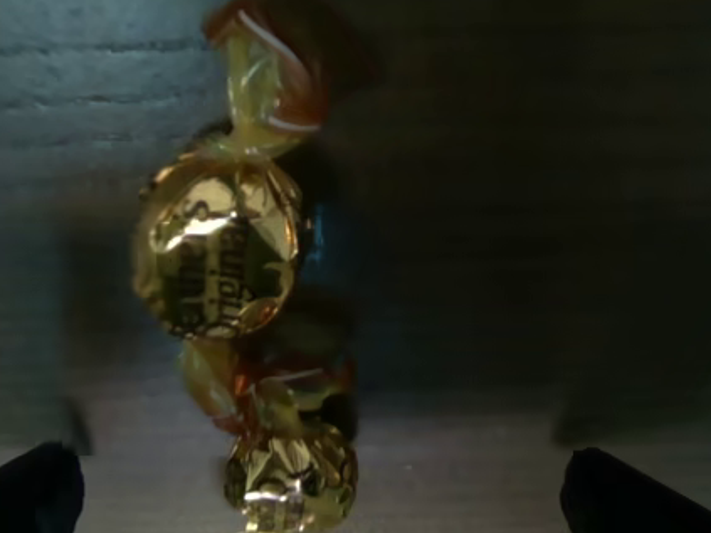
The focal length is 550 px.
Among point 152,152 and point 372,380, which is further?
point 372,380

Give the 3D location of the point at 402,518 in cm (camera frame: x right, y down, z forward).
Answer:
(1.0, 5.2, 11.3)

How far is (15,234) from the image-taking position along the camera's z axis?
0.074 m

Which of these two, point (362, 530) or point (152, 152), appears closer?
point (152, 152)

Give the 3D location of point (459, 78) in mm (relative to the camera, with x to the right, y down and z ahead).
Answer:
(13, -23, 68)

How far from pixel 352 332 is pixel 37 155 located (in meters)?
0.051

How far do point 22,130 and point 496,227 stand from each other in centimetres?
6.4

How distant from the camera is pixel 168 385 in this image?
0.296ft

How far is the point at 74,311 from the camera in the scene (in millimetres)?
81

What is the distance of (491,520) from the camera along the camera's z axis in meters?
0.115

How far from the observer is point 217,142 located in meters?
0.062

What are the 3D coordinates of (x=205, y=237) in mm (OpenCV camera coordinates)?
(-17, -3, 60)

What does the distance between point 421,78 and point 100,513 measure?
101 mm

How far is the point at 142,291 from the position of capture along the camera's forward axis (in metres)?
0.063

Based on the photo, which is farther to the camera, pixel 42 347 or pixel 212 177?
pixel 42 347

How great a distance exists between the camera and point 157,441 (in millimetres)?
97

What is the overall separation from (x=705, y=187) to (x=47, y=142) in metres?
0.088

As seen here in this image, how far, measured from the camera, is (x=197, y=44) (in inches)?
2.52

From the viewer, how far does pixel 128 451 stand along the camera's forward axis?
98 mm

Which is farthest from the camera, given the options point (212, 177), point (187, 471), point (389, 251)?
point (187, 471)

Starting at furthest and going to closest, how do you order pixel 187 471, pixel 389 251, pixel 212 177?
pixel 187 471 → pixel 389 251 → pixel 212 177

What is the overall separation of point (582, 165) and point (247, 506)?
0.072m

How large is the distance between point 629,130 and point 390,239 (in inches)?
1.34
